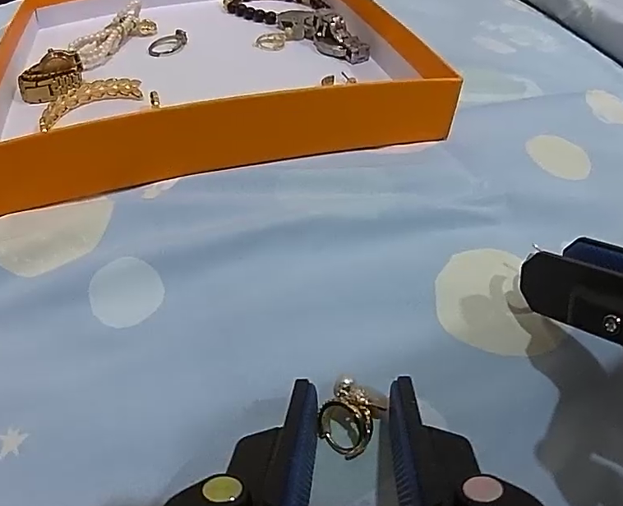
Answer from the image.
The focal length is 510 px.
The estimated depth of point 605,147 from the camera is 23.1 cm.
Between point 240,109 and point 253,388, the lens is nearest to point 253,388.
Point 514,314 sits 15.4 cm from the camera.
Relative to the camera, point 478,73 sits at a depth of 27.0 cm.
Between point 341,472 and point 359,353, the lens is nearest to point 341,472.
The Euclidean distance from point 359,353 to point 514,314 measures 5.4 cm.
